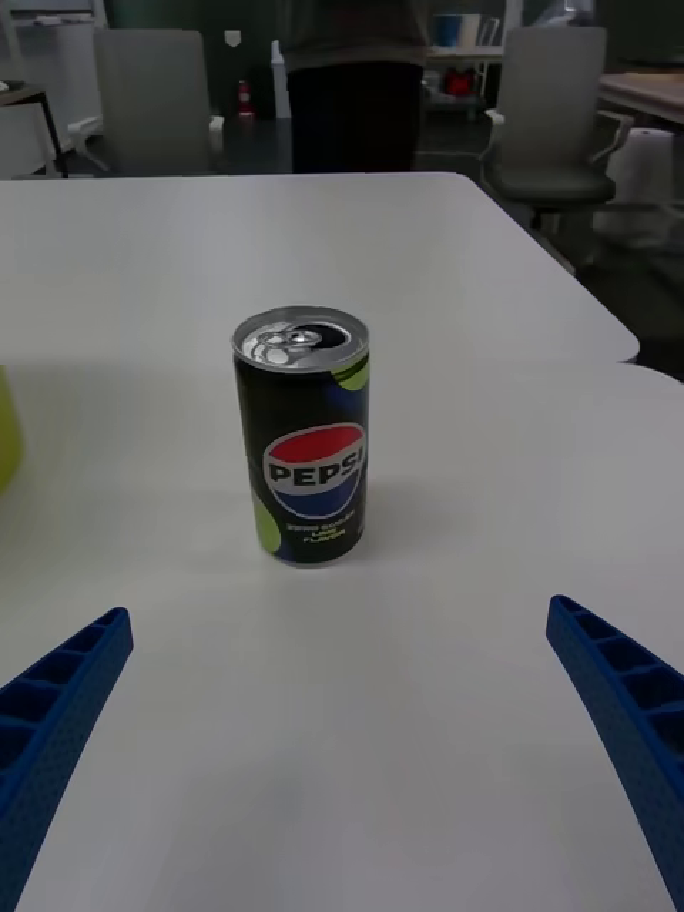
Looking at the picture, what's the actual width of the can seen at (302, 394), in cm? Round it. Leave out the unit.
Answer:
5
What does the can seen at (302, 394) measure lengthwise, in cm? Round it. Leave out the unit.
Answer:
11
